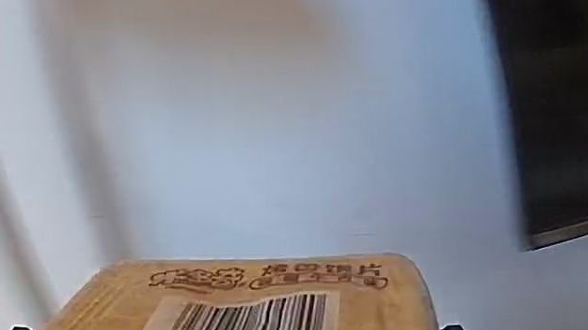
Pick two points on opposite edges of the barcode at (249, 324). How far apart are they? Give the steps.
Real size ≈ 3.3 cm
Opposite edges: (146, 328), (335, 321)
Size in pixels = √((335 - 146)² + (328 - 321)²) = 189 px
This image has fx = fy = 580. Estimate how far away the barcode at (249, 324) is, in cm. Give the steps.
Distance = focal length · real size / size in pixels = 580 · 3.3 / 189 = 10.1 cm
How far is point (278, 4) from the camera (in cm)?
34.9
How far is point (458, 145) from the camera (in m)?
0.363
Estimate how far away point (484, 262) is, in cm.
38.5
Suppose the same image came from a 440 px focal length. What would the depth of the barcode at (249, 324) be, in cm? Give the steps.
Distance = focal length · real size / size in pixels = 440 · 3.3 / 189 = 7.7 cm
